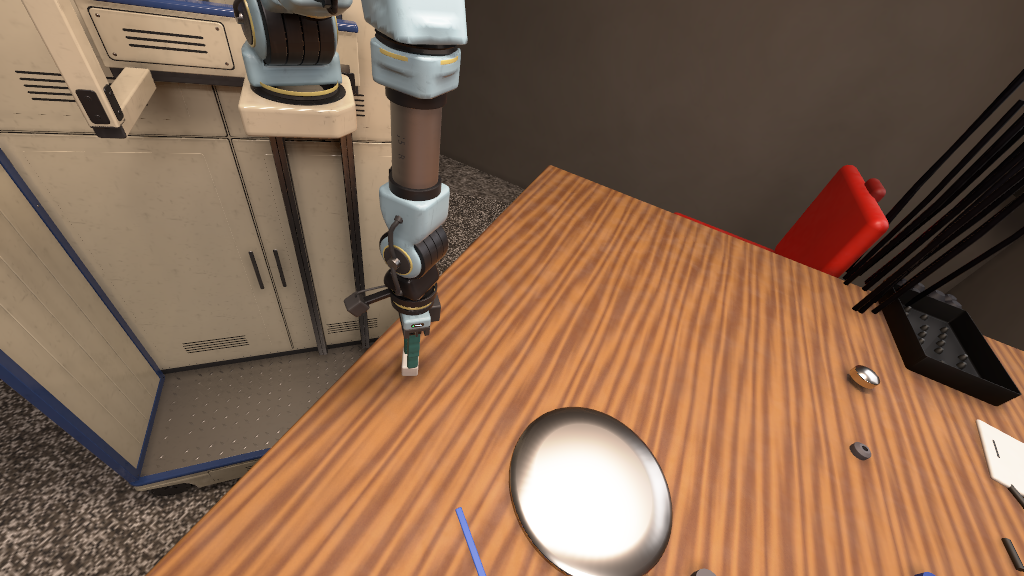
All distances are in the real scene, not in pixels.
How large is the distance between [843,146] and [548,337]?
2051 mm

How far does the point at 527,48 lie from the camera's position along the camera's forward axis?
2292mm

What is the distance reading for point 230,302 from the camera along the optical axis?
1.13 meters

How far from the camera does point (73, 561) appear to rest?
1.02 m

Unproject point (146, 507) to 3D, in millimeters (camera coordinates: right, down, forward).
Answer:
(-1037, 623, 1124)

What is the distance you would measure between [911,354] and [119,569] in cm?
214.2

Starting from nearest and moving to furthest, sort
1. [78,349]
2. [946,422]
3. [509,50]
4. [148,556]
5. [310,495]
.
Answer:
[310,495], [78,349], [946,422], [148,556], [509,50]

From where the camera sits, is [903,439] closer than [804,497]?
No

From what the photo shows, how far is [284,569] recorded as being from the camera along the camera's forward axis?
20.19 inches

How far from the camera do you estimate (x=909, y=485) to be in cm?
78.9

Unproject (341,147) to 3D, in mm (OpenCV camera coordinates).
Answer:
(-390, -321, 905)

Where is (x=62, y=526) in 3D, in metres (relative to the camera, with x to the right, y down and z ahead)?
(-1.203, 0.639, 1.060)

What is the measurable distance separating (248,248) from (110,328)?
0.38m

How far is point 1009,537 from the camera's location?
0.75 m

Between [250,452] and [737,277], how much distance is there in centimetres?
151.9

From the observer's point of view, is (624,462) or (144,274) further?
(144,274)

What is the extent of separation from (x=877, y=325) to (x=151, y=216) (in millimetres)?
1928

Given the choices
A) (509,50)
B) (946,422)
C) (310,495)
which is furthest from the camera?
(509,50)

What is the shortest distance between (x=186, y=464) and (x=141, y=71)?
3.221 ft

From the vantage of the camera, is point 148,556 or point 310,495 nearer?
point 310,495

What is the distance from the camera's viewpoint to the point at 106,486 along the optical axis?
1141 mm

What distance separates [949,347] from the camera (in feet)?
3.77

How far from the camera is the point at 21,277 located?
739 mm
